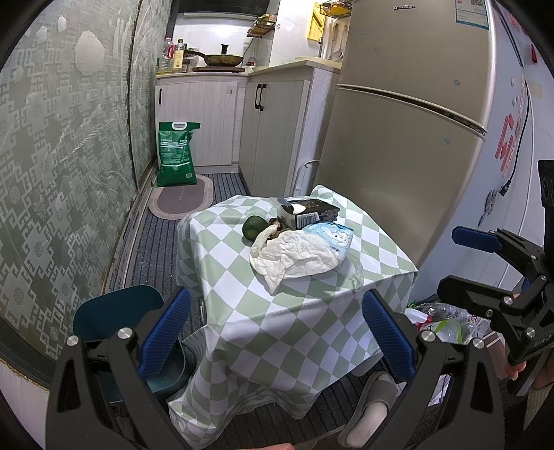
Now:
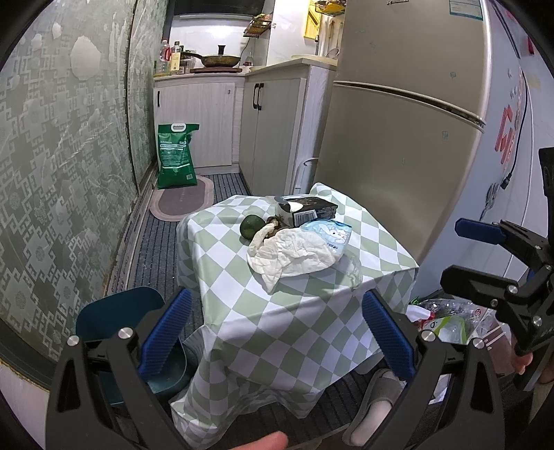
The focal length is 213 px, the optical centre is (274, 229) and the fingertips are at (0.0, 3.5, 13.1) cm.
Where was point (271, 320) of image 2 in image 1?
[274, 320]
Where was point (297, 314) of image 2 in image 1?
[300, 315]
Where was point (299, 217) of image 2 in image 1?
[301, 219]
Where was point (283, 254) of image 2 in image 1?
[286, 255]
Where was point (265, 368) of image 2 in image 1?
[266, 369]
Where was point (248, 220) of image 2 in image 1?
[251, 221]
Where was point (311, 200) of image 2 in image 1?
[313, 203]
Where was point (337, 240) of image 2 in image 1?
[339, 243]
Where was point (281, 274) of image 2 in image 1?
[284, 276]
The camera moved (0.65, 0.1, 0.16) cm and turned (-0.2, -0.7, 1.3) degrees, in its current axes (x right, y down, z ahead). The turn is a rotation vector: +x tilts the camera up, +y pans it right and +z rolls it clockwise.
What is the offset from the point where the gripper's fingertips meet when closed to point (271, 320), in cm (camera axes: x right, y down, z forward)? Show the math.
In image 1: (274, 320)
Lens distortion: small
With the camera's turn undone = (274, 320) rotated by (0.2, 0.7, -1.3) degrees = (279, 319)
Parallax in x = 279 - 271 = 8 px, too small to triangulate
Depth ~ 17.8 cm
Right of the camera ~ -0.3 cm
Down from the camera ~ 8.1 cm
From the fingertips = (right, down, depth) - fingertips = (-0.3, 8.1, 17.8) - (0.0, 3.5, 13.1) = (-0.3, 4.6, 4.7) cm
Would closing now pinch that exact spot? no
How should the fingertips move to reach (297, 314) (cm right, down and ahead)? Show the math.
In image 1: (300, 315)
Lens distortion: small
With the camera's turn undone = (300, 315) rotated by (0.2, 0.7, -1.3) degrees = (305, 314)
Parallax in x = 305 - 297 = 8 px, too small to triangulate
Depth ~ 18.7 cm
Right of the camera ~ 2.2 cm
Down from the camera ~ 8.0 cm
From the fingertips = (right, down, depth) - fingertips = (2.2, 8.0, 18.7) - (0.0, 3.5, 13.1) = (2.2, 4.5, 5.6) cm
Would closing now pinch that exact spot? no
